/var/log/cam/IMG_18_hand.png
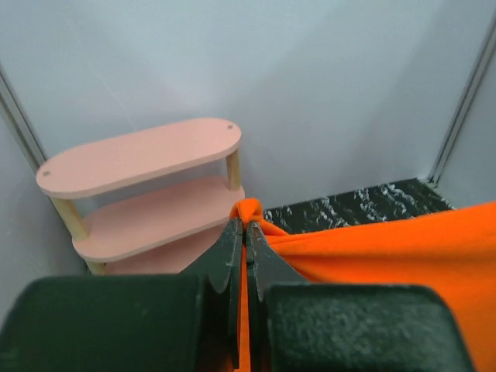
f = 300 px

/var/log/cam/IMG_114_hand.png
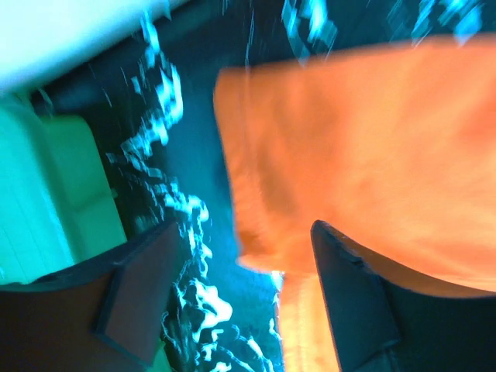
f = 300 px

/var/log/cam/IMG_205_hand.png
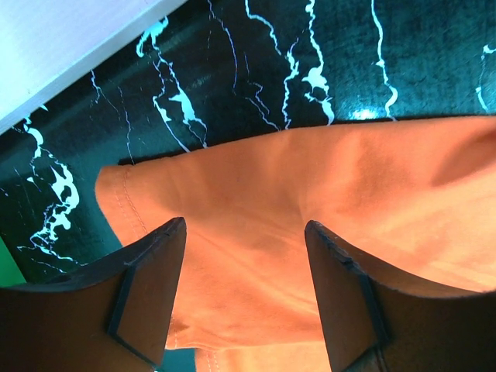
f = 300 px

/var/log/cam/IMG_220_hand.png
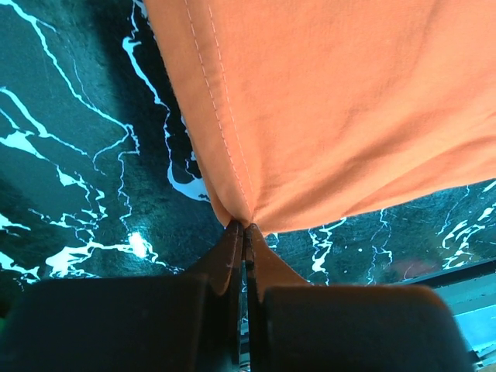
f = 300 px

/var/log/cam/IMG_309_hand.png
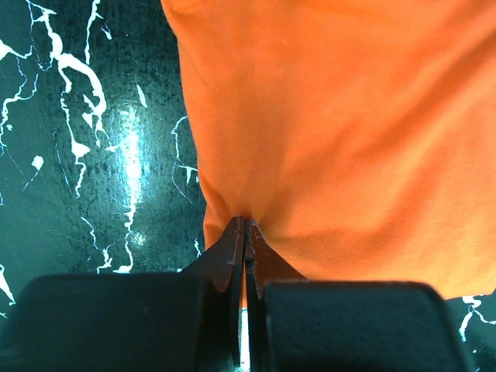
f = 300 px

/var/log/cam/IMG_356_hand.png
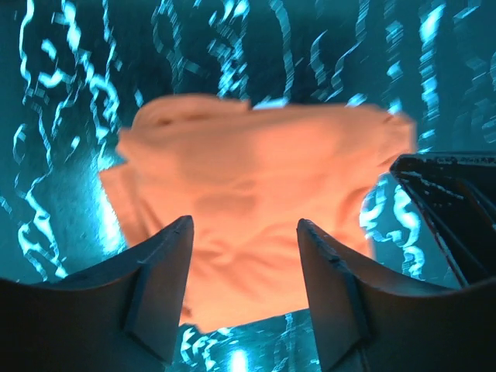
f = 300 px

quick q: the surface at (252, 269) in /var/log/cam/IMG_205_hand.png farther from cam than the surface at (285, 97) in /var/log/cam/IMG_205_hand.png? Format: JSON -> {"result": true}
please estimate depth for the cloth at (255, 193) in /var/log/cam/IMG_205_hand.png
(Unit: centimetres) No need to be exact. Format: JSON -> {"result_cm": 15}
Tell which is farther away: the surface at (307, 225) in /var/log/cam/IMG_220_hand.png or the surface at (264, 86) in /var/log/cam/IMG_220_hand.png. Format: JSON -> {"result": "surface at (307, 225) in /var/log/cam/IMG_220_hand.png"}
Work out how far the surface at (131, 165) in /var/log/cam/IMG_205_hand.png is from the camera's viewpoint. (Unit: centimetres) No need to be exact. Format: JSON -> {"result_cm": 16}
